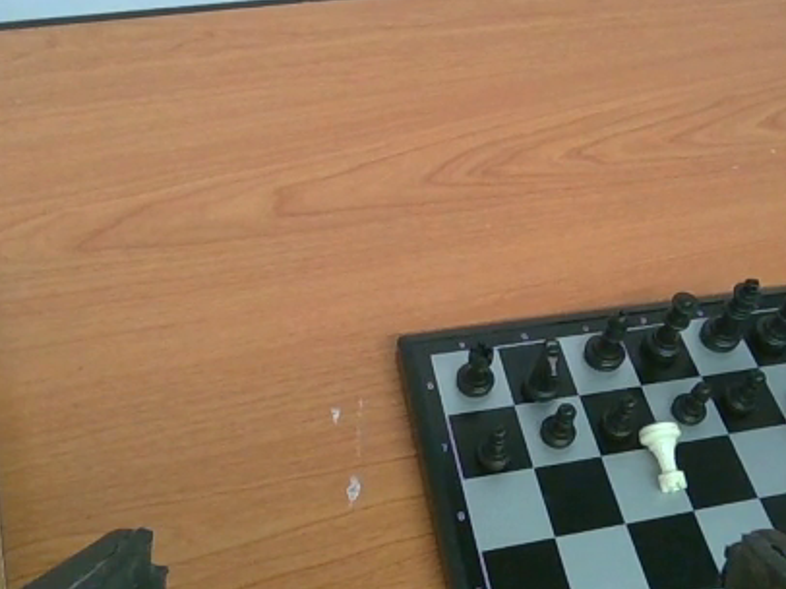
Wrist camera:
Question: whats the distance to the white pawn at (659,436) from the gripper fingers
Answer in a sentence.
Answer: From the fingertips, the distance to the white pawn at (659,436) comes to 25.5 cm.

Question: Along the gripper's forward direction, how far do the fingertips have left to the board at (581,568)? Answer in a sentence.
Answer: Projected onto the approach axis, the distance from the fingertips to the board at (581,568) comes to 16.2 cm.

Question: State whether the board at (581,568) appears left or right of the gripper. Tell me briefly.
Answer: Measured against the claw, the board at (581,568) lies right.

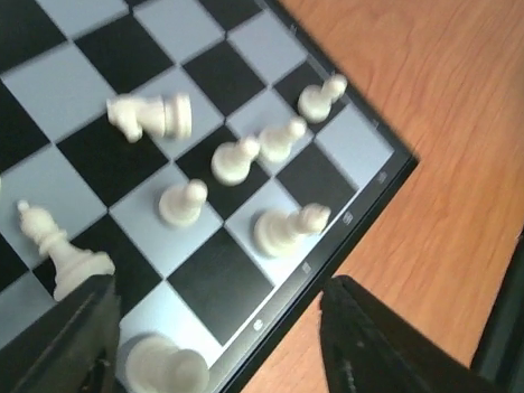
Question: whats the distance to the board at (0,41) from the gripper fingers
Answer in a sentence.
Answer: From the fingertips, the distance to the board at (0,41) comes to 13.1 cm.

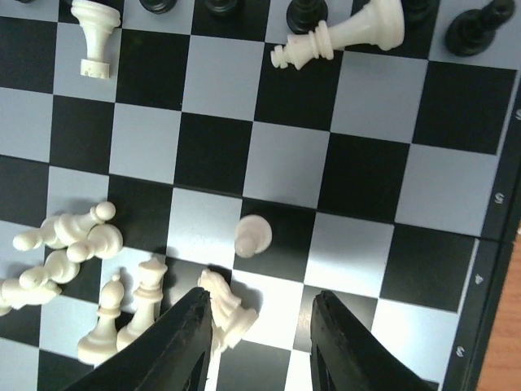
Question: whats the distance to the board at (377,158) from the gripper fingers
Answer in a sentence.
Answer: From the fingertips, the distance to the board at (377,158) comes to 7.2 cm.

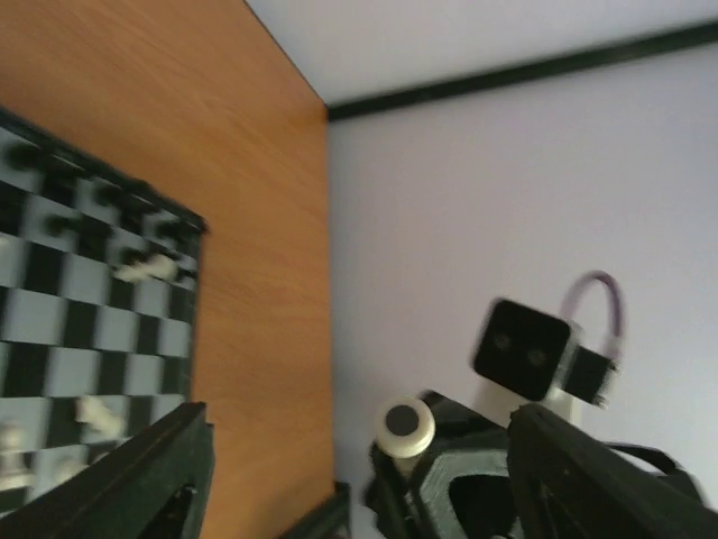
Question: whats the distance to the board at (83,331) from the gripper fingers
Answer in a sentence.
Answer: From the fingertips, the distance to the board at (83,331) comes to 28.6 cm.

